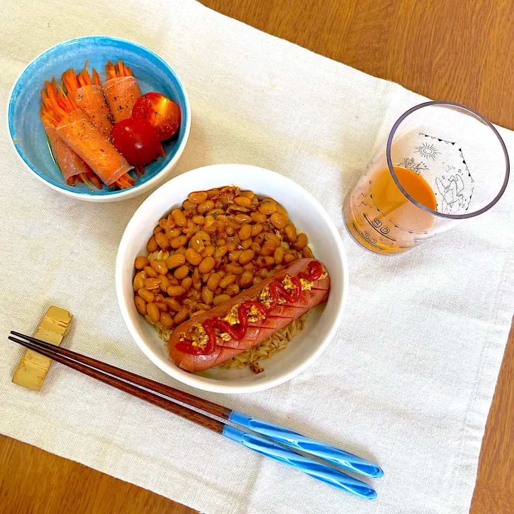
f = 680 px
measured distance the drinking glass at x=426, y=177 to the wooden chopstick at x=222, y=428:
7.1 in
the white ceramic bowl at x=302, y=220 z-depth:
15.2 in
the spot at pixel x=296, y=400 depth:
15.4 in
camera-to-sausage at x=253, y=327 distance:
13.7 in
Euclidean distance the white ceramic bowl at x=302, y=220 to the spot at pixel x=296, y=400:
4.0 in
the sausage at x=253, y=327–the blue ceramic bowl at x=97, y=59 distance:
7.2 in
